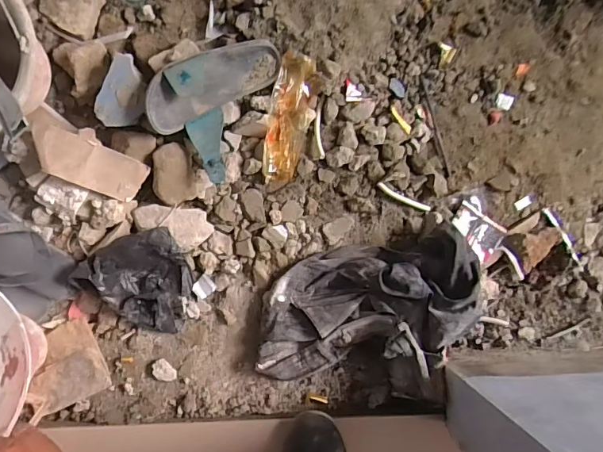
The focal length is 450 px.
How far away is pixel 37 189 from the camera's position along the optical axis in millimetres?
729

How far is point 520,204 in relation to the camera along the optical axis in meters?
0.804

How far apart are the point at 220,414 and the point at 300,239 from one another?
0.340 meters

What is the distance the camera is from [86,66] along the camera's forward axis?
73.2 cm

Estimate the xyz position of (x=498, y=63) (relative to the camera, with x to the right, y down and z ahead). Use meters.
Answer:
(0.335, -0.278, 0.799)

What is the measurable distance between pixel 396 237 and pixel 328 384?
0.942 ft

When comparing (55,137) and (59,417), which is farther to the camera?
(59,417)

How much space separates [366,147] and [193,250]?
1.175 ft

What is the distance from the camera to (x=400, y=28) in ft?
2.539

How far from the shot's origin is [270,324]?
0.768m

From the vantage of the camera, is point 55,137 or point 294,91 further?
point 294,91

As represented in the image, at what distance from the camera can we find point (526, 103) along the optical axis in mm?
805

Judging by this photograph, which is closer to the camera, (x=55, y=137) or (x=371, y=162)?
(x=55, y=137)

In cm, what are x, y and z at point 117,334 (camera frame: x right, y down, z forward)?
(-33.1, 19.5, 78.7)

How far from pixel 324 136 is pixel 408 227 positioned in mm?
217

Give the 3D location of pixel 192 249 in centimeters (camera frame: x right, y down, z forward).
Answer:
(-19.4, 4.2, 78.3)

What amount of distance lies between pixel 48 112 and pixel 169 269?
0.350 metres

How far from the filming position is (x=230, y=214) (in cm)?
79.1

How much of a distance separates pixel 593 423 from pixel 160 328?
0.630 meters

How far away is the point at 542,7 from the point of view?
30.86 inches

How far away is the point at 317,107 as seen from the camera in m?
0.805
